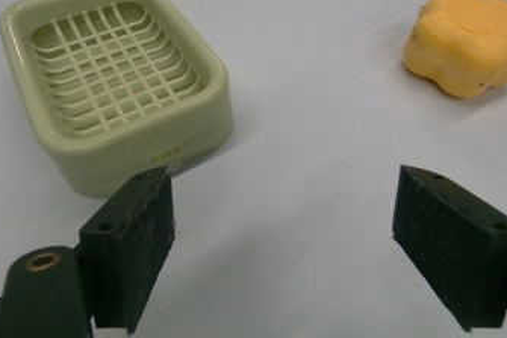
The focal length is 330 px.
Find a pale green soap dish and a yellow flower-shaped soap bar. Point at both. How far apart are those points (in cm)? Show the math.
Pale green soap dish: at (121, 75), depth ≈ 17.0 cm
Yellow flower-shaped soap bar: at (472, 44), depth ≈ 16.6 cm
Offset across the image ≈ 18.0 cm
Depth offset = 17.0 − 16.6 = 0.4 cm
Total distance = √(offset across the image² + depth offset²) = √(18.0² + 0.4²) = 18.0 cm
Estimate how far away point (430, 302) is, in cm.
12.8
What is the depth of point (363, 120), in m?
0.18
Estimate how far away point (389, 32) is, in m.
0.22
